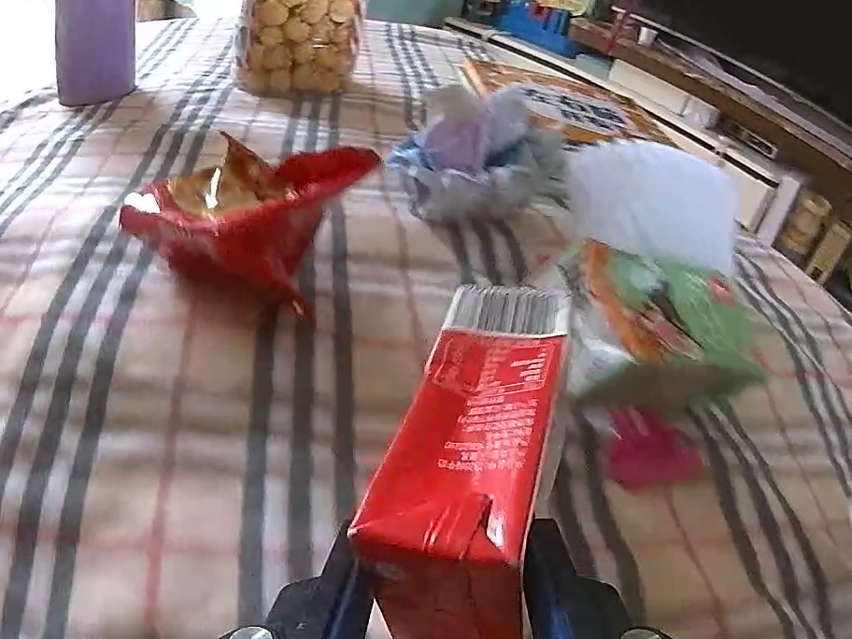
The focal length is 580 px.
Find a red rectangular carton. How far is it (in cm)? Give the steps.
Location: (467, 487)
Edges: (384, 457), (540, 480)
Size in the image = √((540 − 384)² + (480 − 457)²) = 158 px
Real size ≈ 3.0 cm
Depth = focal length × real size ÷ size in the image = 580 × 3.0 ÷ 158 = 11.0 cm
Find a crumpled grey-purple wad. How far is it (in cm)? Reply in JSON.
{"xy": [481, 164], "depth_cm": 24.6}
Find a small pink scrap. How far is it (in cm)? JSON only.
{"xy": [650, 454], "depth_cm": 18.5}
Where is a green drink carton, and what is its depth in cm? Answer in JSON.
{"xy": [659, 331], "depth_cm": 17.4}
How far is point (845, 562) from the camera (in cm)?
17.0
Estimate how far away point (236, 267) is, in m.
0.169
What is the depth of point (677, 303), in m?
0.187
